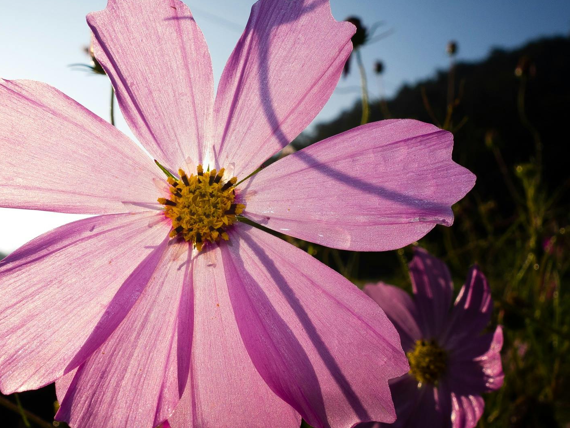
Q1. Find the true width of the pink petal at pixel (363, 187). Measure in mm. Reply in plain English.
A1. About 15 mm across.

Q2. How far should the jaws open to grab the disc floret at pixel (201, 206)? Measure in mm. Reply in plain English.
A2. Somewhere near 12 mm.

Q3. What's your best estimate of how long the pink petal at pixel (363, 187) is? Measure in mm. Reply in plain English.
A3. 28 mm.

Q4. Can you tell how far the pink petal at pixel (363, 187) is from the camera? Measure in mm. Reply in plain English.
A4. I'd estimate 80 mm.

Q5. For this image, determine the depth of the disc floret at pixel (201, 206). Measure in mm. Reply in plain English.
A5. I'd estimate 102 mm.

